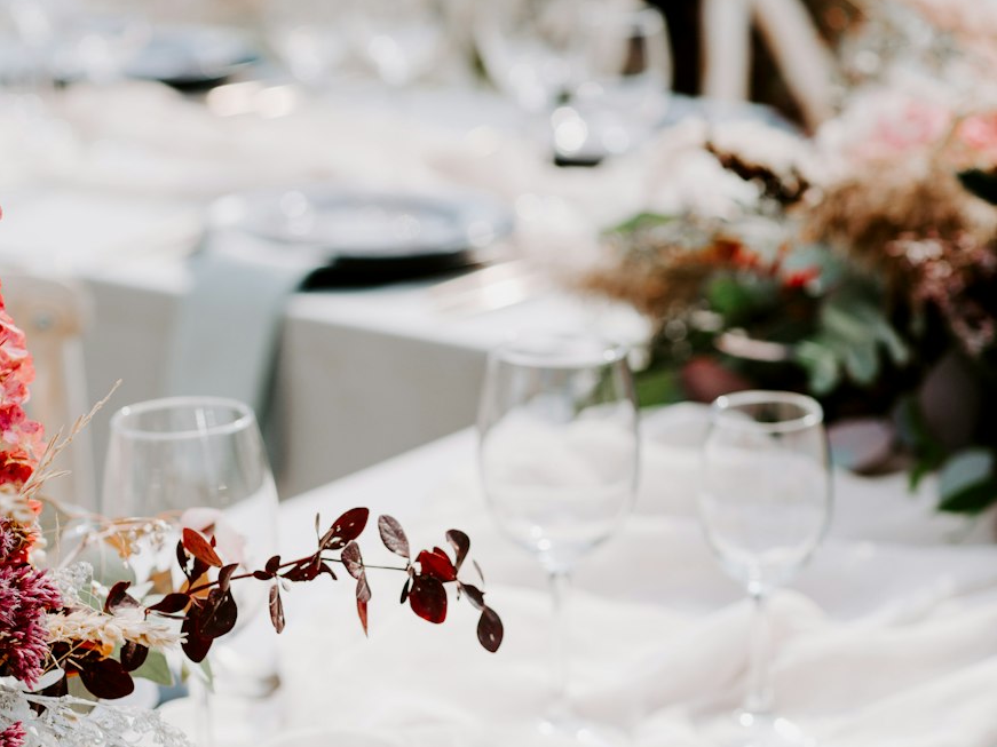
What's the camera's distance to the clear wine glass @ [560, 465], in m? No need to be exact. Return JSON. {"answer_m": 1.8}
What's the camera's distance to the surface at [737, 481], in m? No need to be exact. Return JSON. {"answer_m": 1.8}
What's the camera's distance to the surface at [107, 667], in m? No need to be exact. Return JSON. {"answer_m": 1.4}
